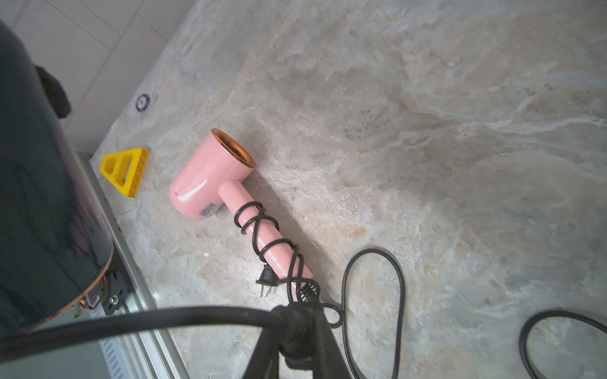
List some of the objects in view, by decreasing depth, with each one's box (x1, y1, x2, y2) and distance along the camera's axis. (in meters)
small round metal washer: [136, 93, 150, 112]; 0.484 m
yellow plastic triangle: [100, 148, 149, 198]; 0.459 m
pink hair dryer: [169, 129, 318, 301]; 0.289 m

